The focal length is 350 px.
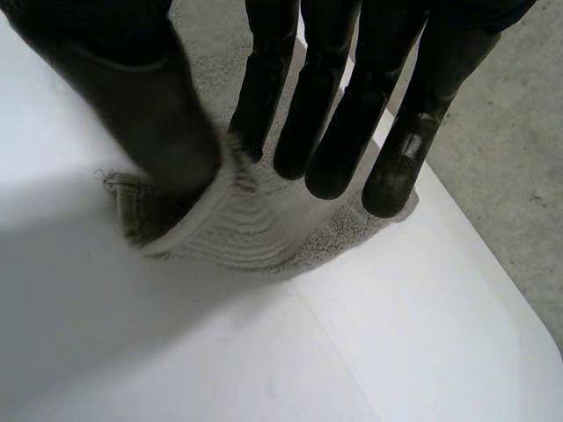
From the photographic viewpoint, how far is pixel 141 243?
15.3 cm

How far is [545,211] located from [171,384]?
0.661 m

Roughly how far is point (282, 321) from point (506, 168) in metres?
0.577

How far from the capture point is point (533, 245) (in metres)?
0.592

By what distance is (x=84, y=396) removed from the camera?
0.113 m

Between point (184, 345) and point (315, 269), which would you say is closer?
point (184, 345)

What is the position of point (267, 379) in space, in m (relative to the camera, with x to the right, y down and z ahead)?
(-0.005, 0.080, 0.161)

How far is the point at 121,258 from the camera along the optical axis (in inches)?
5.70

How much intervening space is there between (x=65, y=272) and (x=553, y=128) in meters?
0.682

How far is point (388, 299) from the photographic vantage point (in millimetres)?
269

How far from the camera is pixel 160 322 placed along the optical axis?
0.464ft

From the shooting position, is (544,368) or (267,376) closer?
(267,376)

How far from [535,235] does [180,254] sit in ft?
2.115

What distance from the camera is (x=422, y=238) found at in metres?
0.398

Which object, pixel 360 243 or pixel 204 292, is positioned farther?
pixel 360 243

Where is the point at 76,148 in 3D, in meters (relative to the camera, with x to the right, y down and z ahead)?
(-0.092, -0.028, 0.158)

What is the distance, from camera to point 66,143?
15.6 centimetres
